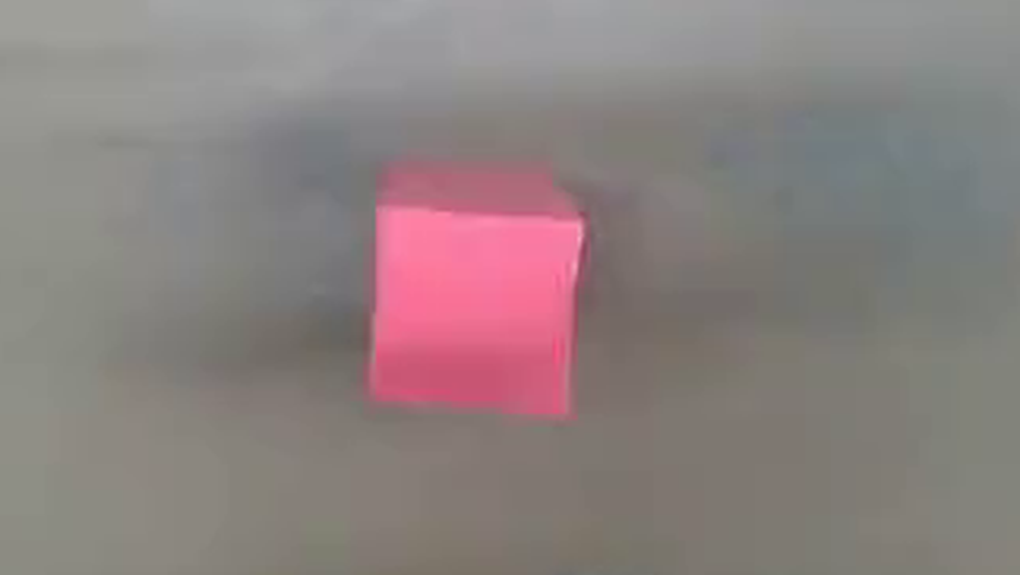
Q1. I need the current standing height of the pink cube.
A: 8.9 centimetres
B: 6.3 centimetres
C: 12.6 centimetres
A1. C

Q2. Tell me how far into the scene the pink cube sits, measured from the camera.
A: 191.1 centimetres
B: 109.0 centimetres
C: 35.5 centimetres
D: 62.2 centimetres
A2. C

